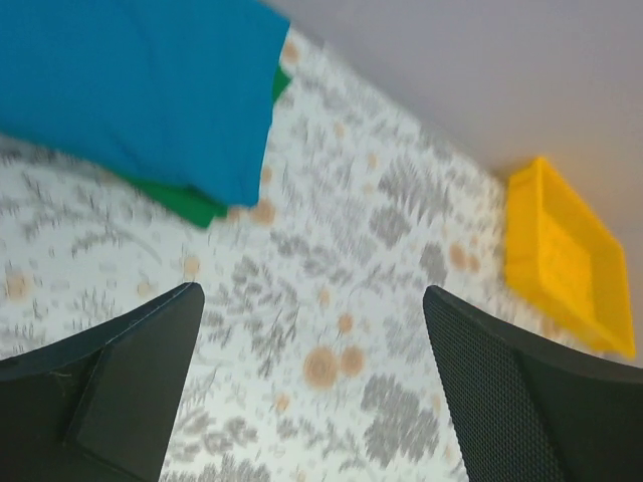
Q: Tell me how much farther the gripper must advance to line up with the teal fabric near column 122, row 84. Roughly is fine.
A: 0.18 m.
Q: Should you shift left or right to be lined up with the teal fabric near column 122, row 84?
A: Left.
